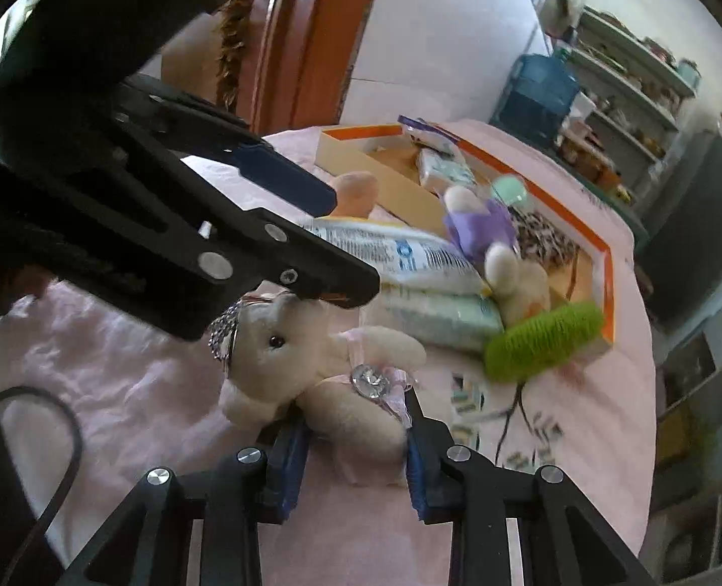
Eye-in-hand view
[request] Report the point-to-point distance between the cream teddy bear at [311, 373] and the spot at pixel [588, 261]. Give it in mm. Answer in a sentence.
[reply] The distance separating the cream teddy bear at [311, 373] and the spot at pixel [588, 261] is roughly 370 mm.
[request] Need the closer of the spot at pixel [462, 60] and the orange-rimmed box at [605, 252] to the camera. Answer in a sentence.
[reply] Depth-wise, of the spot at pixel [462, 60] and the orange-rimmed box at [605, 252], the nearer is the orange-rimmed box at [605, 252].
